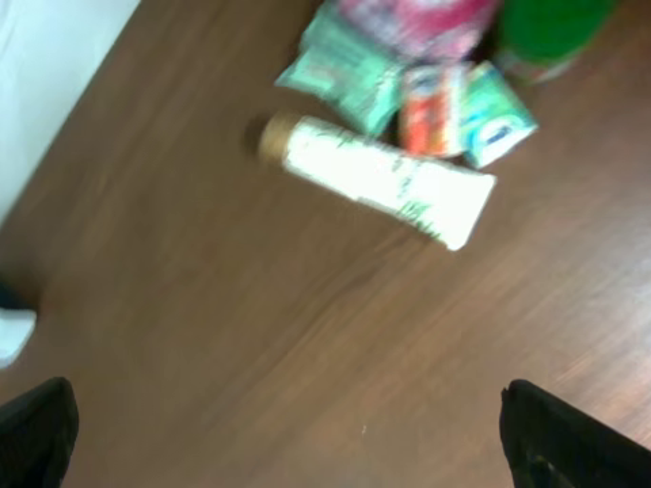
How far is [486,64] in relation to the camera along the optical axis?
16.58 inches

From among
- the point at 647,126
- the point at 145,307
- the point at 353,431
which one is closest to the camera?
the point at 647,126

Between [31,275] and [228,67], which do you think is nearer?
[228,67]

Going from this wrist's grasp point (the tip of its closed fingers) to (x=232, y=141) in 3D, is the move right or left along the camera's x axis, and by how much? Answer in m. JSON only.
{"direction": "left", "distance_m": 0.096}

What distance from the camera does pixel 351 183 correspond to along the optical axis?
1.393 ft

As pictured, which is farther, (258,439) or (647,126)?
(258,439)

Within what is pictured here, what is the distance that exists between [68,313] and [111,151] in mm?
221

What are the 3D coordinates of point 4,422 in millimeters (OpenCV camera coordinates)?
(-54, 30, 69)

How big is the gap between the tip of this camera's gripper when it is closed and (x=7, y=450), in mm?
51

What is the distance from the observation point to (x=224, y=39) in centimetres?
48.9

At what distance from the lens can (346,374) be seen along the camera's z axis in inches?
18.02

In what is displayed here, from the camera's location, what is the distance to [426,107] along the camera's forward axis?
39.0 cm

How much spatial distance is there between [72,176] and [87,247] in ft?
0.313

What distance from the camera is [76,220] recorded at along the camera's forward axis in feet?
1.778

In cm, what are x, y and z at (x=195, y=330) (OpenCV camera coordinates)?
(-15.1, 10.0, 50.0)

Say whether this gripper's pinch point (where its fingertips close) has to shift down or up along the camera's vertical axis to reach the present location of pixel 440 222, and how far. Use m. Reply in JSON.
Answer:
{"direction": "up", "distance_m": 0.054}

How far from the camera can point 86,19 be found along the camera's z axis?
0.482m

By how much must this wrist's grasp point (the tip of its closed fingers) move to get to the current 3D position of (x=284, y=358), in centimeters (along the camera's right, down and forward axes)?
(-3.6, 8.9, 37.9)

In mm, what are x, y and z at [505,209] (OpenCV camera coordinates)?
(164, -32, 421)

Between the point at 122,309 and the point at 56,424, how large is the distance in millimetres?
486

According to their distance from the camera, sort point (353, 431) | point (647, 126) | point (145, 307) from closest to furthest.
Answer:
point (647, 126) < point (353, 431) < point (145, 307)

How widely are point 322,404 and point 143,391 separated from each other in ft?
0.741

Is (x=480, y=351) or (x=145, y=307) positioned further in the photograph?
(x=145, y=307)

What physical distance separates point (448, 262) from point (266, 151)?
206 mm

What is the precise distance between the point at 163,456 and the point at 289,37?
0.505m

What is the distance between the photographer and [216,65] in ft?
1.613

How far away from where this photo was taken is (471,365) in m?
0.429
